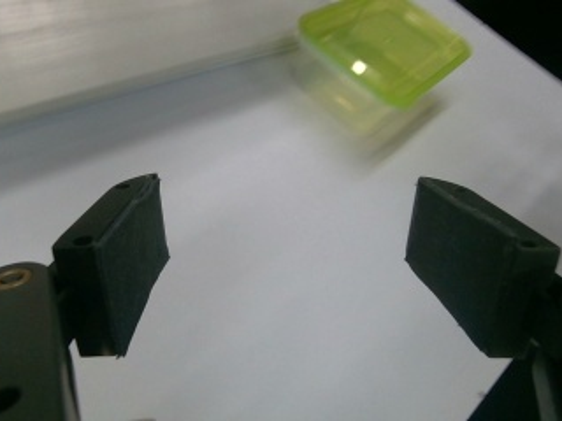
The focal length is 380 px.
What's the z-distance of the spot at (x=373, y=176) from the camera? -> 29.7 cm
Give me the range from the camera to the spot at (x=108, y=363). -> 17.6 cm
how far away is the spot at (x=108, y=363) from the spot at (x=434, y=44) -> 35.5 cm
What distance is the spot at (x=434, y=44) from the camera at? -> 34.6 cm
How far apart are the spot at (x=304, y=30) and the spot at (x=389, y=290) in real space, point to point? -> 19.7 cm
